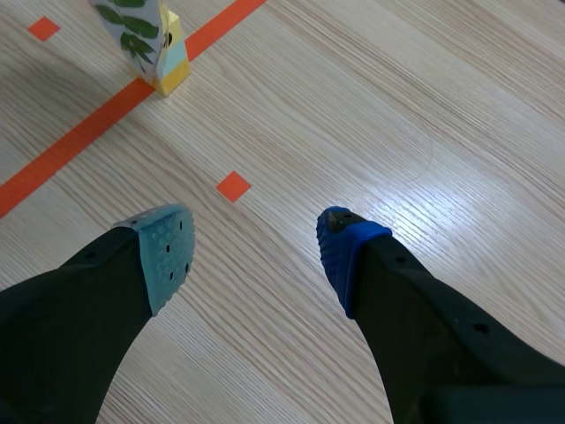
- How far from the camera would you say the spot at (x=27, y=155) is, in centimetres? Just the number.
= 25.8
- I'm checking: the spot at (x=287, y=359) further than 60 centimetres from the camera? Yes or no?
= No
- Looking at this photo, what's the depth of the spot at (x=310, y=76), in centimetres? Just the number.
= 30.9
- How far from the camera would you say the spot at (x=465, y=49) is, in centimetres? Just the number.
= 34.1
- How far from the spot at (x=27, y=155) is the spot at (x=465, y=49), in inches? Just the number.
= 15.8
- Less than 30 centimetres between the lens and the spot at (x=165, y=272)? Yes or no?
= Yes
